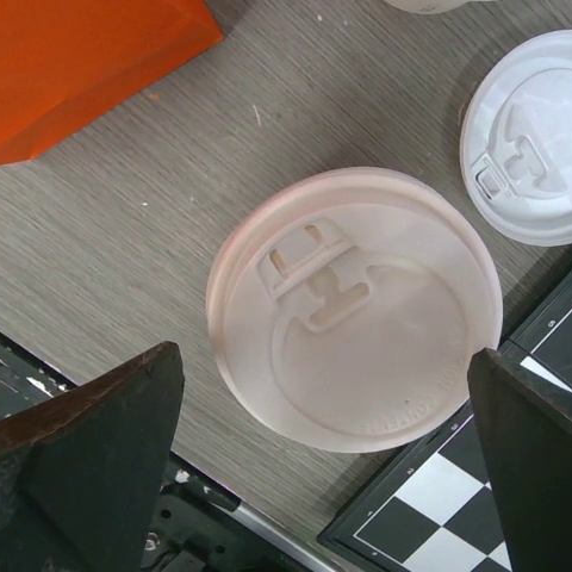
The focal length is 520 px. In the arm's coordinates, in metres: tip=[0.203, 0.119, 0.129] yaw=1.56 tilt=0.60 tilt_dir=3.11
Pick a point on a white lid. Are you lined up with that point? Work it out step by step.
White lid: pixel (560, 134)
Spot straight below the gripper: (324, 354)
Error right in the image ≈ 0.110 m
Error up in the image ≈ 0.065 m
Image right, in the arm's axes = (cos(yaw), sin(yaw)) = (cos(1.56), sin(1.56)) = (0.011, 1.000)
Image up, in the arm's axes = (-sin(yaw), cos(yaw)) = (-1.000, 0.011)
Move = error right * image right + error up * image up = 0.110 * (0.011, 1.000) + 0.065 * (-1.000, 0.011) = (-0.064, 0.111) m
Target = tip + move = (0.203, 0.119) + (-0.064, 0.111) = (0.139, 0.230) m
Length of the move = sqrt((-0.064)^2 + 0.111^2) = 0.128 m
Lined up (within 0.02 m)? 0.128 >= 0.02, so no
